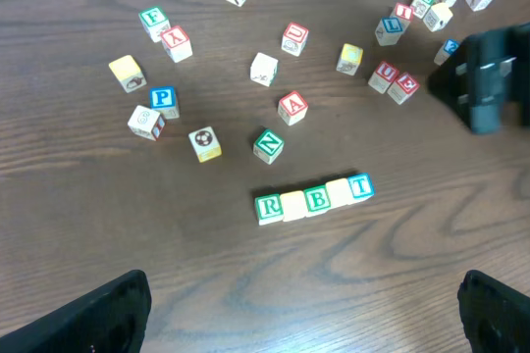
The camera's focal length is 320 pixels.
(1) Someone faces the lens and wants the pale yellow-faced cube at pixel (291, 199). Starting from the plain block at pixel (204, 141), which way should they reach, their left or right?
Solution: left
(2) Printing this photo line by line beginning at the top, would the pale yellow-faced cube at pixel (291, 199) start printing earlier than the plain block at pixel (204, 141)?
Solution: no
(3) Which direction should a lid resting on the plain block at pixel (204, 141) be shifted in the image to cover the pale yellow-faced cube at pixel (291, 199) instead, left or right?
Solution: right
